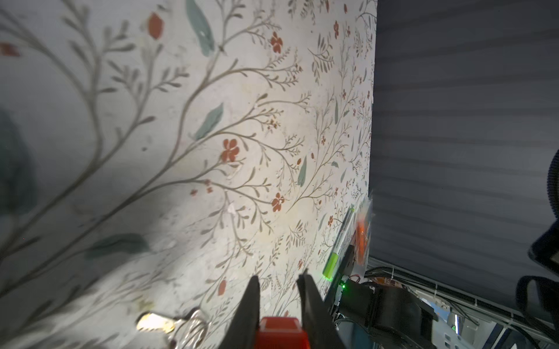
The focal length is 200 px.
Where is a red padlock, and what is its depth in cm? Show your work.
Location: (279, 331)
Opposite edges: (256, 332), (306, 332)
Size in pixels = 306 - 256 = 50 px
Actual size ≈ 1.6 cm
Distance from the camera = focal length × actual size / size in pixels = 200 × 1.6 / 50 = 6.4 cm
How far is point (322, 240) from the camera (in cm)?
30.3
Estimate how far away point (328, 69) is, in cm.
23.8
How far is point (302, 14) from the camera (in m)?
0.18
